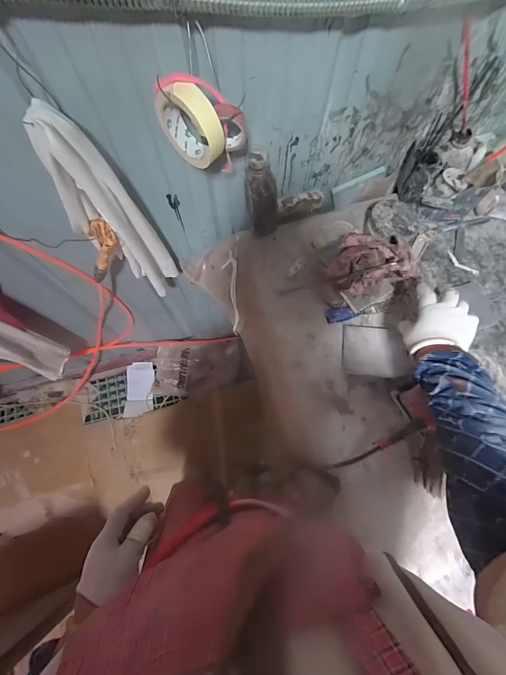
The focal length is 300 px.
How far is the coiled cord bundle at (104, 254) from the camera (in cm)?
60.6
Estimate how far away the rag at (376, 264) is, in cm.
62.4
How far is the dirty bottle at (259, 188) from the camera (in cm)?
63.2
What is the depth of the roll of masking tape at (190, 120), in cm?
42.9
